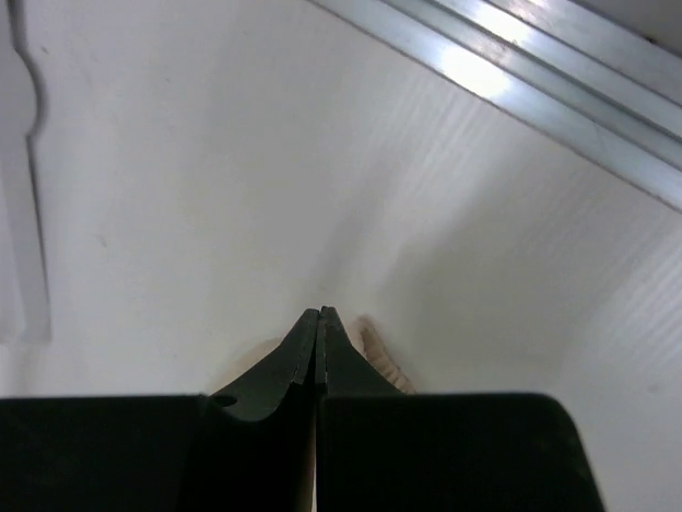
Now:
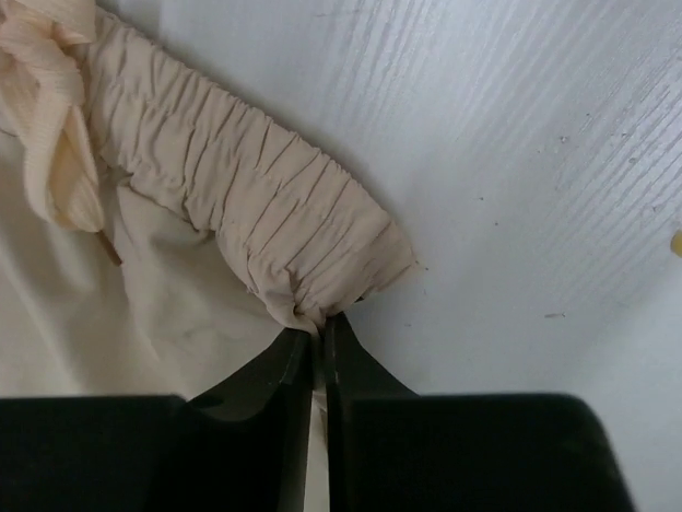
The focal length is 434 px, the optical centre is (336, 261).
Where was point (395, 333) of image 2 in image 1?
out of view
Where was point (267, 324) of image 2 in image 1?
out of view
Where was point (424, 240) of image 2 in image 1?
out of view
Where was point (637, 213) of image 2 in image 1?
out of view
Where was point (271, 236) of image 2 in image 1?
out of view
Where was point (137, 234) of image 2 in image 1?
out of view
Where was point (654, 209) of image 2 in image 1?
out of view
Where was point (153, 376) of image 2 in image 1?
out of view
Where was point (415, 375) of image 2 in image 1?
out of view
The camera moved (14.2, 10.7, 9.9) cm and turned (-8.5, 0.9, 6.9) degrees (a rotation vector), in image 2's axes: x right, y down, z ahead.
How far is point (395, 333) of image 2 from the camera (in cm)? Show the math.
Same point in image 1: out of view, so can't triangulate
Depth by eye ~ 15.4 cm
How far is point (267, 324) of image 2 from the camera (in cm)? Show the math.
Same point in image 1: out of view, so can't triangulate
Depth by eye ~ 15.0 cm
